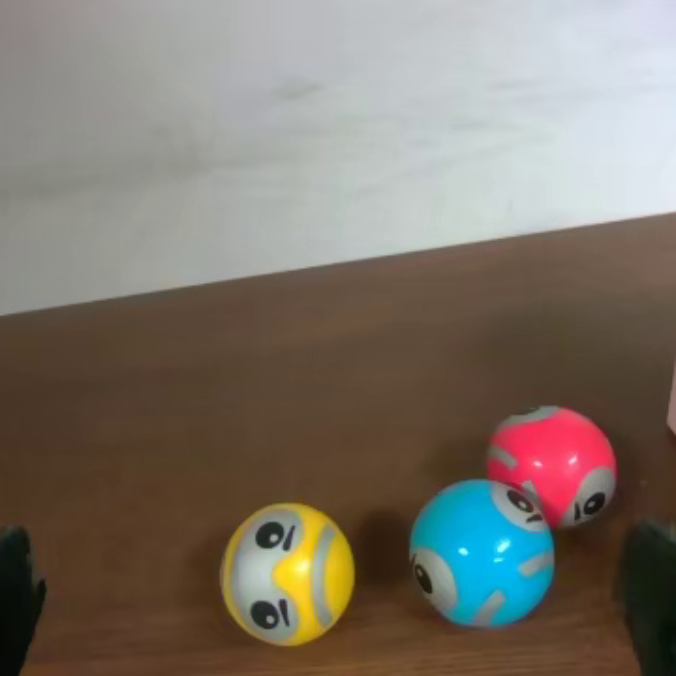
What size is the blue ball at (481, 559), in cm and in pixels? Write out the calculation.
Real span ~ 5.7 cm
Endpoints: (481, 479), (481, 626)
Apparent span = 626 - 479 = 147 px
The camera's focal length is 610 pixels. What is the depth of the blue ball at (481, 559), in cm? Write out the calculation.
Distance = focal length * real span / apparent span = 610 * 5.7 / 147 = 23.7 cm
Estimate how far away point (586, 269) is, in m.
0.528
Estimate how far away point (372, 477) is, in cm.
35.0
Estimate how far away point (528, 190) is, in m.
0.595
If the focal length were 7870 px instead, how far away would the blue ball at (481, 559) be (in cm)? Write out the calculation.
Distance = focal length * real span / apparent span = 7870 * 5.7 / 147 = 305.2 cm
